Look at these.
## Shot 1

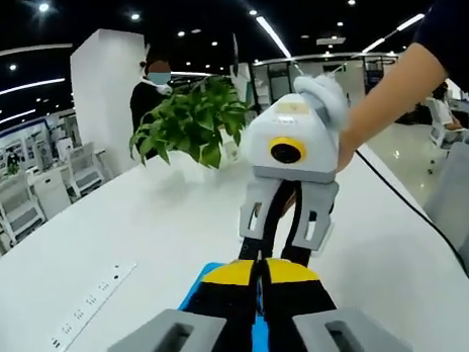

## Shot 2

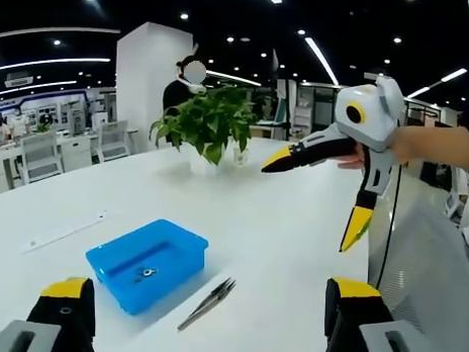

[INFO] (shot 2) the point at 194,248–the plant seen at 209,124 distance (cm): 44
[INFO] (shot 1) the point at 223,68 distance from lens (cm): 481
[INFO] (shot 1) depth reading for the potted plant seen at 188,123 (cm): 58
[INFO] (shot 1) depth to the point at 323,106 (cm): 15
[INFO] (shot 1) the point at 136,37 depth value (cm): 286
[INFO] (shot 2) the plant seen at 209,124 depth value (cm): 67
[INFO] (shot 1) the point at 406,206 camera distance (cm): 34
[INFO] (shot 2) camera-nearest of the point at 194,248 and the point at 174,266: point at 174,266
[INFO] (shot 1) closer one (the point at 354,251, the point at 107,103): point at 354,251
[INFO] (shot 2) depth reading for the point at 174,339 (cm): 19
